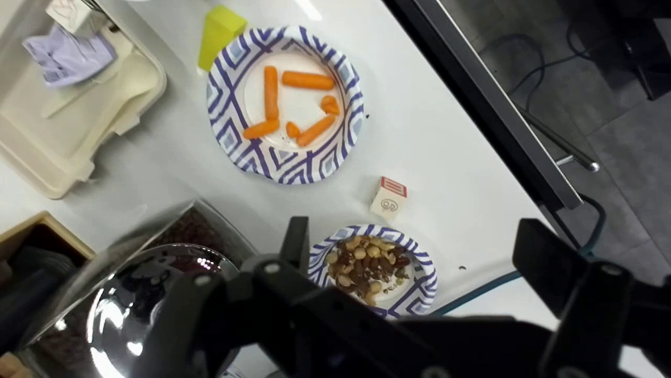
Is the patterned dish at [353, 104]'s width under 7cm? no
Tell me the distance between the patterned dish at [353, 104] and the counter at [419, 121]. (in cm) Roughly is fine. 8cm
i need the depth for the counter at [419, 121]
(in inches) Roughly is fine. 15in
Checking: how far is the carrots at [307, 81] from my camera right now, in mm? 367mm
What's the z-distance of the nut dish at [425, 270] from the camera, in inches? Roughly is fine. 16in
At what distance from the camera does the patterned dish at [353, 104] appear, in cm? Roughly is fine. 35cm
